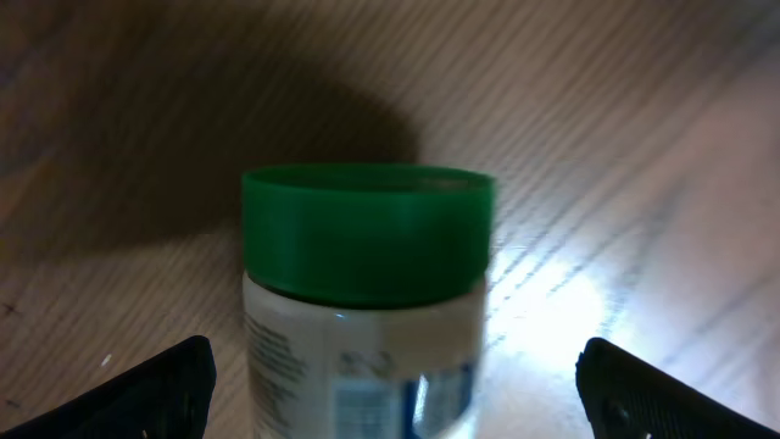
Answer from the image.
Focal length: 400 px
To center the green ribbed lid on the tool axis, the gripper moves 0.004 metres to the left and 0.037 metres up.
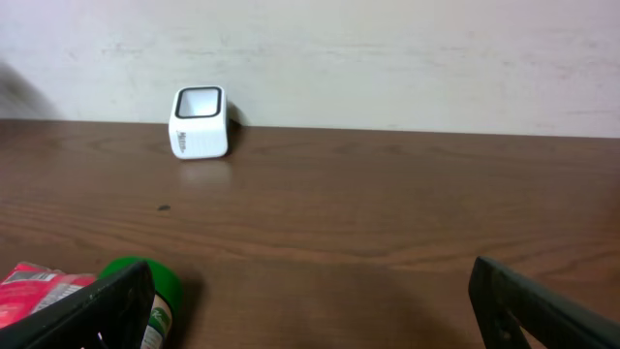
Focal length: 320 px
To center the green-lidded jar on the tool axis, the gripper moves 0.109 metres to the left and 0.114 metres down.
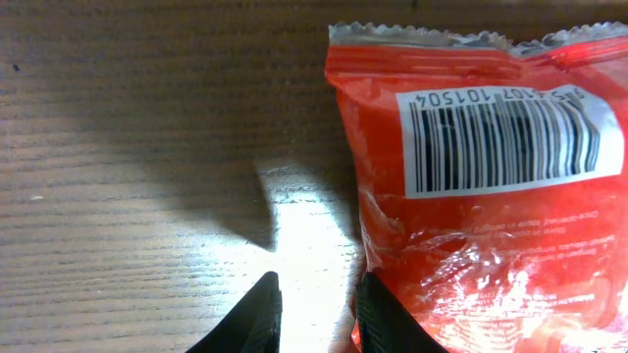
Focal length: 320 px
To center the packet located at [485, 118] on the tool axis, the gripper moves 0.039 metres to the right and 0.052 metres up.
